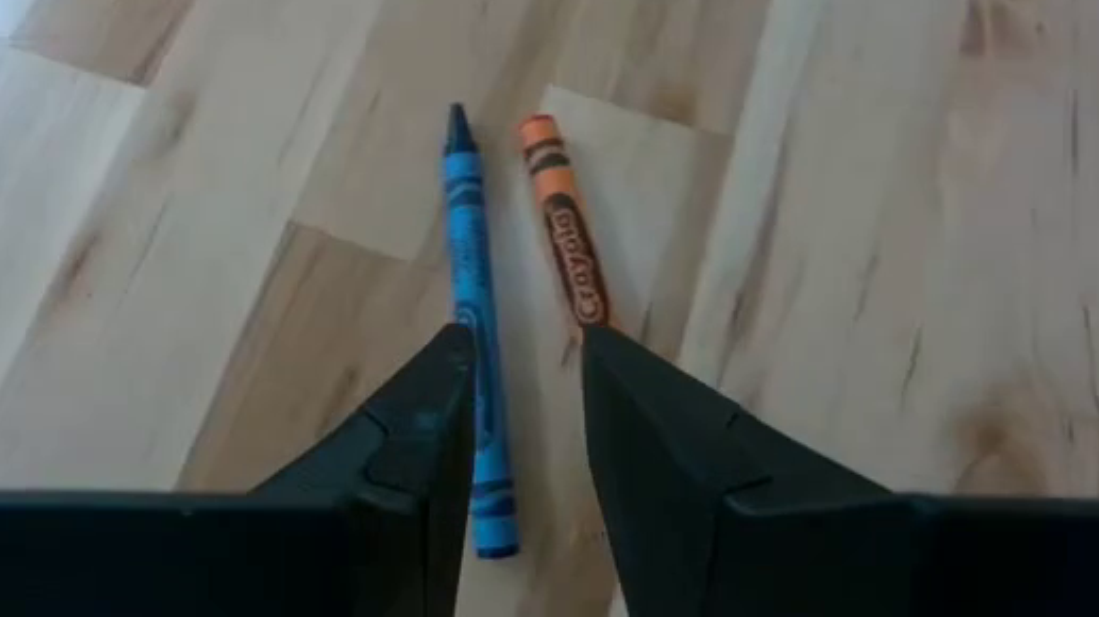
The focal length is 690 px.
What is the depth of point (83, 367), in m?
0.144
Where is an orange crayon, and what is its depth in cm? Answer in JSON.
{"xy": [568, 237], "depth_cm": 14.2}
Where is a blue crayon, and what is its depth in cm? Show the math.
Location: (470, 252)
Edges: (459, 104), (496, 556)
Apparent size = sqrt((496 - 459)^2 + (556 - 104)^2) = 454 px
Physical size: about 9.3 cm
Depth = focal length * physical size / apparent size = 690 * 9.3 / 454 = 14.1 cm
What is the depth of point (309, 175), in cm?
15.4
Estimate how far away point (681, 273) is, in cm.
14.7
